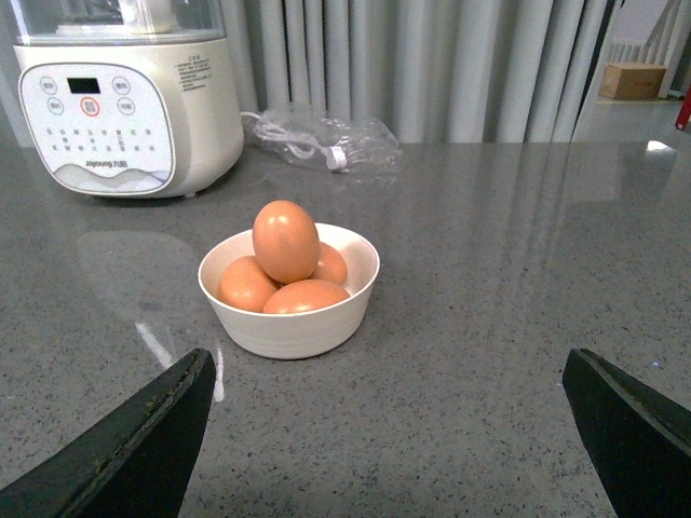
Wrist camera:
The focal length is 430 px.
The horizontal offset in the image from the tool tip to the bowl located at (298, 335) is 36mm left.
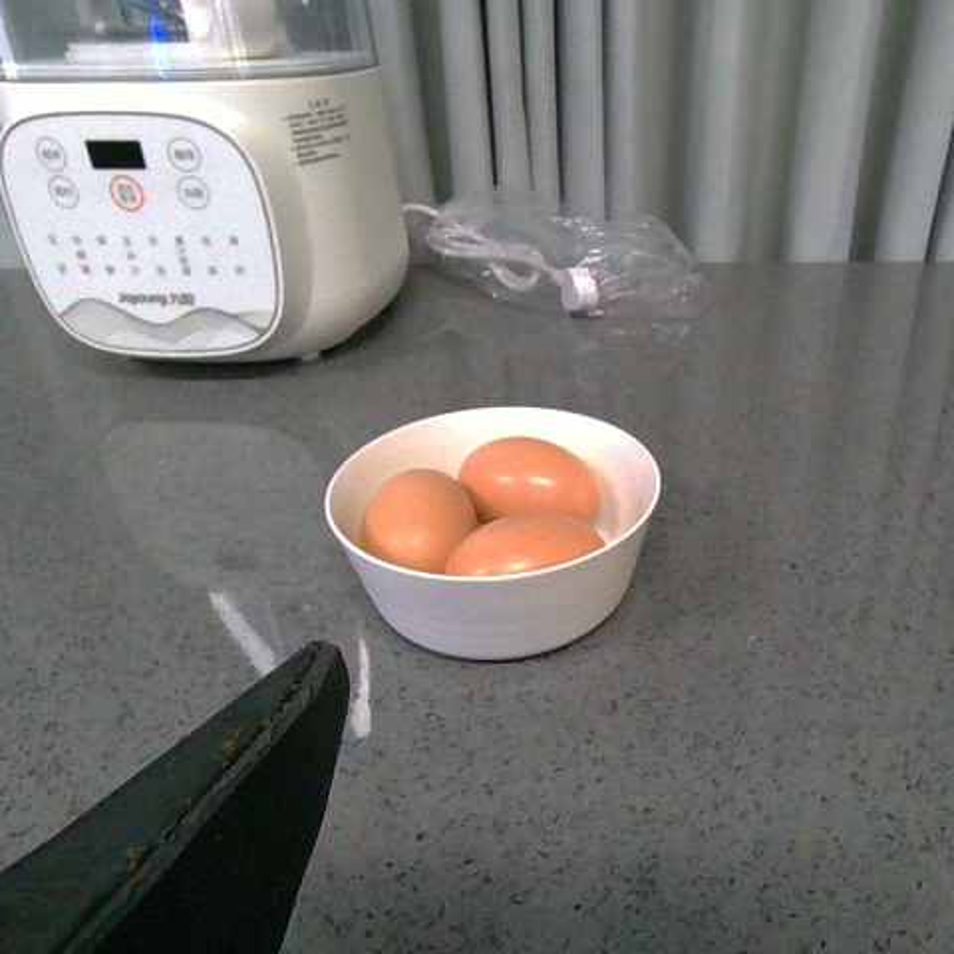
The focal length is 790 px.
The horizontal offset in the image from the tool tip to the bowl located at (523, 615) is 29mm left.
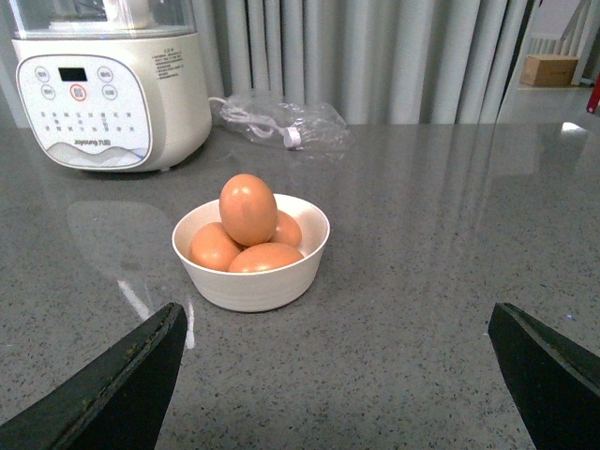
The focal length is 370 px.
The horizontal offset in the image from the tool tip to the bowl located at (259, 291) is 37mm left.
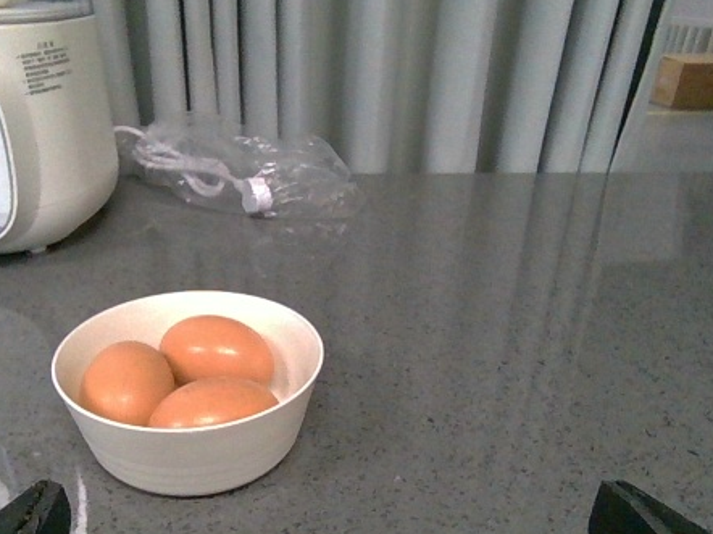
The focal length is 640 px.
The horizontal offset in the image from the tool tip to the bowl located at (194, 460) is 36mm left.
